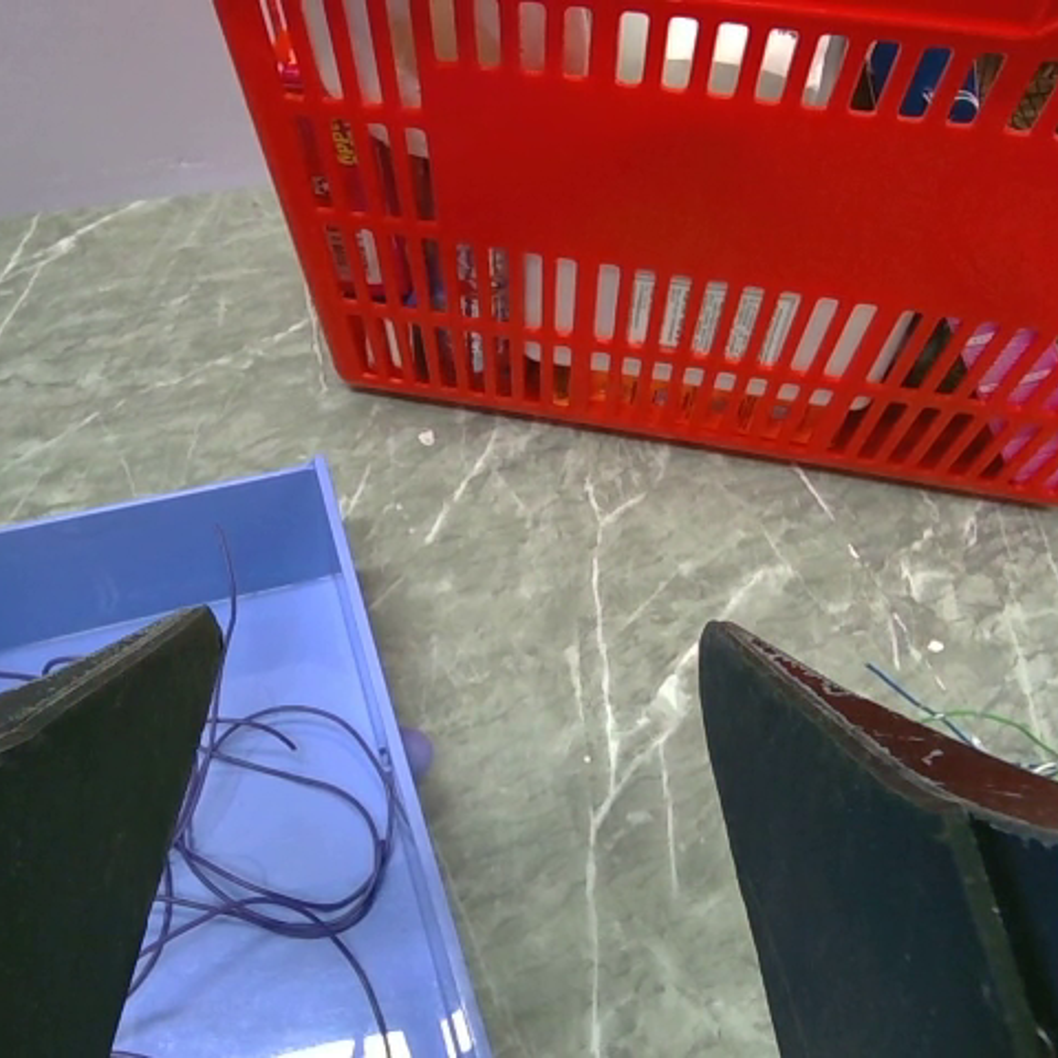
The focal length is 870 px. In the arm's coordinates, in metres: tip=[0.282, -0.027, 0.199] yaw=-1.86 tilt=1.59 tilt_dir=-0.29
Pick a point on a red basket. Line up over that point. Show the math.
Red basket: at (691, 221)
Going straight down, the gripper lands at: (467, 946)
Gap right in the picture ≈ 0.081 m
Gap up in the picture ≈ 0.225 m
Picture right, in the arm's axes = (cos(yaw), sin(yaw)) = (cos(-1.86), sin(-1.86)) = (-0.285, -0.958)
Picture up, in the arm's axes = (-sin(yaw), cos(yaw)) = (0.958, -0.285)
Move = gap right × picture right + gap up × picture up = 0.081 × (-0.285, -0.958) + 0.225 × (0.958, -0.285) = (0.192, -0.142) m
Target = tip + move = (0.282, -0.027) + (0.192, -0.142) = (0.474, -0.169) m
Length of the move = √(0.192² + (-0.142)²) = 0.239 m
Lined up before moving (within 0.02 m)? 0.239 ≥ 0.02, so no
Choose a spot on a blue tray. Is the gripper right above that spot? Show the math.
Blue tray: at (18, 596)
Going straight down, the gripper lands at: (467, 946)
Gap right in the picture ≈ -0.180 m
Gap up in the picture ≈ 0.114 m
Picture right, in the arm's axes = (cos(yaw), sin(yaw)) = (cos(-1.86), sin(-1.86)) = (-0.285, -0.958)
Picture up, in the arm's axes = (-sin(yaw), cos(yaw)) = (0.958, -0.285)
Move = gap right × picture right + gap up × picture up = -0.180 × (-0.285, -0.958) + 0.114 × (0.958, -0.285) = (0.161, 0.140) m
Target = tip + move = (0.282, -0.027) + (0.161, 0.140) = (0.443, 0.113) m
Length of the move = √(0.161² + 0.140²) = 0.213 m
Lined up (within 0.02 m)? 0.213 ≥ 0.02, so no
